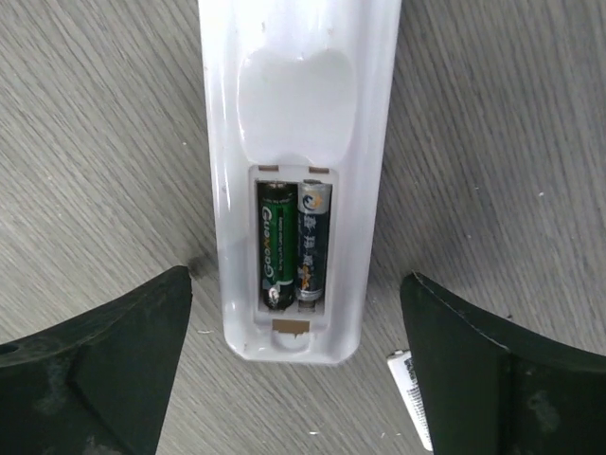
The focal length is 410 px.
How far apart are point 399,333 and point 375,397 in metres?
0.040

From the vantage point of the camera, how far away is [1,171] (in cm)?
13.8

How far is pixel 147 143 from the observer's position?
0.131 meters

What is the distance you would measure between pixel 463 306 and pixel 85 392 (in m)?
0.086

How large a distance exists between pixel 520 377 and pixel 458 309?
0.035 meters

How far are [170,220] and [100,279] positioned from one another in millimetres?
42

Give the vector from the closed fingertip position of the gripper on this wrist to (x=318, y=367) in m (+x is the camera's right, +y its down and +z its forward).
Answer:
(0.010, 0.043, 0.026)

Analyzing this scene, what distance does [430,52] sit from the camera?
0.372 ft

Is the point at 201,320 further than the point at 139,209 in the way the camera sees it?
Yes

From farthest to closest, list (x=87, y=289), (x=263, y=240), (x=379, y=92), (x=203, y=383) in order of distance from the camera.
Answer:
(x=203, y=383) → (x=87, y=289) → (x=263, y=240) → (x=379, y=92)

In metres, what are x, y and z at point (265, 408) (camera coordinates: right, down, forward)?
(-0.017, 0.084, 0.190)

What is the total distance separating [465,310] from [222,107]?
0.079 meters

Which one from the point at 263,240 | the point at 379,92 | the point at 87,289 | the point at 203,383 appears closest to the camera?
the point at 379,92

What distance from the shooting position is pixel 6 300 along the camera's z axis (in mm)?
167

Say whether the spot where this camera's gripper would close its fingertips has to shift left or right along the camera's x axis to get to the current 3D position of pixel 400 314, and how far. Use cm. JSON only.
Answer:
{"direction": "right", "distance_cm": 4.1}

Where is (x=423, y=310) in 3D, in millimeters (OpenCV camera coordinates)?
(34, 24, 116)

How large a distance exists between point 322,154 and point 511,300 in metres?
0.098

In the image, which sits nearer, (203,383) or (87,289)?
(87,289)

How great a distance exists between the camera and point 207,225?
14.4 cm

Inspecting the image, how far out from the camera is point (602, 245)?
0.457ft

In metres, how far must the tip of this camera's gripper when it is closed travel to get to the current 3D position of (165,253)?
0.049

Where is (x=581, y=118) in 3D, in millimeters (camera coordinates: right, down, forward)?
(82, -32, 119)

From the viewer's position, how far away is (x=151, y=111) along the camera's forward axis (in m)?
0.126

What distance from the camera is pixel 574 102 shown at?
0.118 metres

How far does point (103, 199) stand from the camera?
0.465 ft

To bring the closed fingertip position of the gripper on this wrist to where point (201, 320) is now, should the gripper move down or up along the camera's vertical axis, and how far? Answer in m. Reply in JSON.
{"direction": "down", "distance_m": 0.021}

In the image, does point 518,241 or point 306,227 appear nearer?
point 306,227
